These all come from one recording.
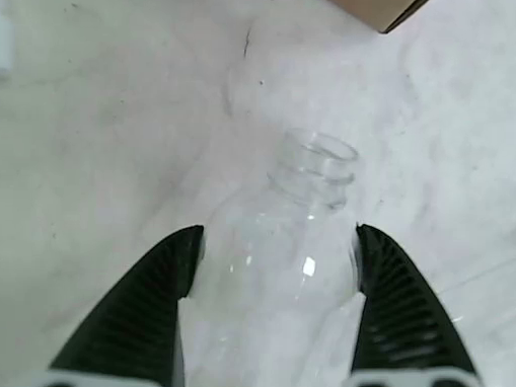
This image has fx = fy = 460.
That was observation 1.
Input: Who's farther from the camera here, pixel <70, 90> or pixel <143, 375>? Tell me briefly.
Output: The farther one is pixel <70, 90>.
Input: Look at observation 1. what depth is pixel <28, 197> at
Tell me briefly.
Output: It's about 16.4 cm away.
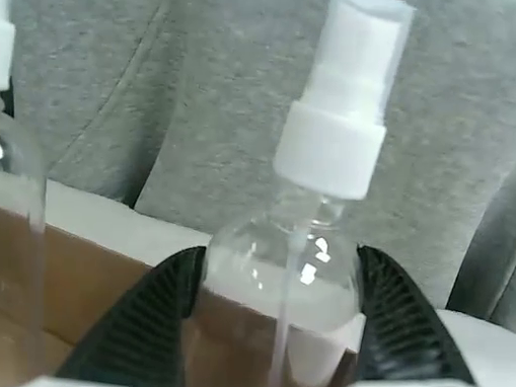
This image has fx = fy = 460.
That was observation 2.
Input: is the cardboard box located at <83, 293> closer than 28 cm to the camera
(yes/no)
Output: yes
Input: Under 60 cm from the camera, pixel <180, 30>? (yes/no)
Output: yes
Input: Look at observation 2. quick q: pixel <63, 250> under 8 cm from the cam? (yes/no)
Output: no
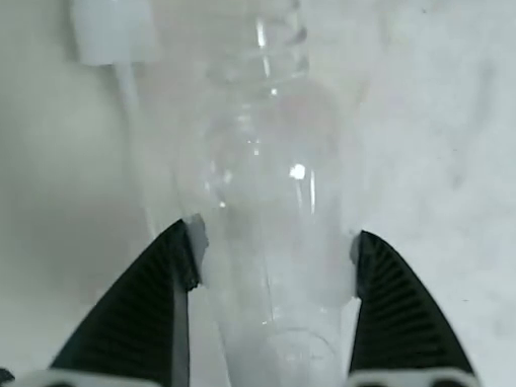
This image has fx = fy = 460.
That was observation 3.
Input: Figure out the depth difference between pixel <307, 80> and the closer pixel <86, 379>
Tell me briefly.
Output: It's 7.3 cm deeper.
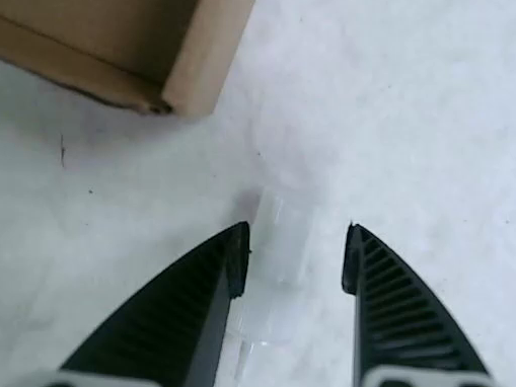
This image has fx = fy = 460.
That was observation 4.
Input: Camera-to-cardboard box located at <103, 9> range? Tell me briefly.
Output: Its depth is about 13.5 cm.
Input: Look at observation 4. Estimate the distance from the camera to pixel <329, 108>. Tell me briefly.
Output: Roughly 14.1 cm from the viewpoint.
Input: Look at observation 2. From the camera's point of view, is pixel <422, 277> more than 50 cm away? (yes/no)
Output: no
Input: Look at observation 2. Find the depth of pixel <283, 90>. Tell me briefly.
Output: It's 25.6 cm away.
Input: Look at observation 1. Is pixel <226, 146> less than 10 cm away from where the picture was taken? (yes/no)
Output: no
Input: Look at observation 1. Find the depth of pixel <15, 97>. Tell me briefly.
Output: Looks like 16.3 cm.
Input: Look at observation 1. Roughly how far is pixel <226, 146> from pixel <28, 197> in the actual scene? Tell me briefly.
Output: ~7.0 cm
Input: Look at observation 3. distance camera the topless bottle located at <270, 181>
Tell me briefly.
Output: About 16.2 cm.
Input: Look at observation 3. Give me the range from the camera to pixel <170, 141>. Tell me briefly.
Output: That's 16.6 cm.
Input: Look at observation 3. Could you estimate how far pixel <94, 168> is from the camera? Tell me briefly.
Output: The depth is 17.4 cm.
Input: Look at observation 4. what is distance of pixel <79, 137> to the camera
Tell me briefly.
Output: About 14.5 cm from the camera.
